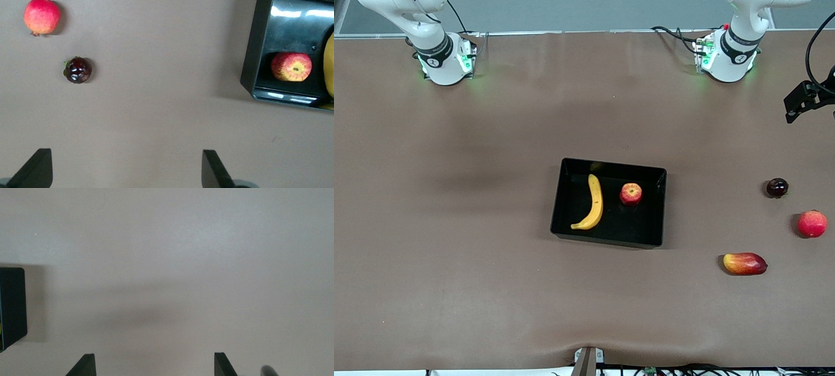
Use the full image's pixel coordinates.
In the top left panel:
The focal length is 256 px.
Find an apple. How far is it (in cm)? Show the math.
Pixel: (291, 66)
Opposite edges: (290, 81), (292, 52)
Size in the image = sqrt((292 - 290)^2 + (81 - 52)^2) = 29 px
Physical size ≈ 5.9 cm
Depth = focal length * physical size / size in the image = 256 * 5.9 / 29 = 52.1 cm
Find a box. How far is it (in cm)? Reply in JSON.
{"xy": [255, 50], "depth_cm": 52.9}
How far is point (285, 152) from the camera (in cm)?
62.3
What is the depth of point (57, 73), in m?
0.62
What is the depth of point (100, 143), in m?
0.65
